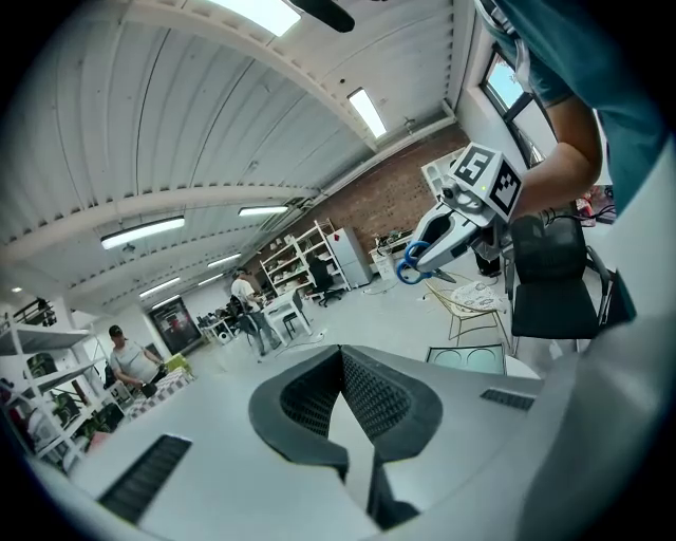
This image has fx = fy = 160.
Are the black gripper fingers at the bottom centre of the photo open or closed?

The fingers look closed, with their tips meeting.

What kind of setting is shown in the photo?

A large indoor workshop or office space

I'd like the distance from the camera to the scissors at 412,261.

0.23 m

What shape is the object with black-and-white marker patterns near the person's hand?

It is shaped like a cube.

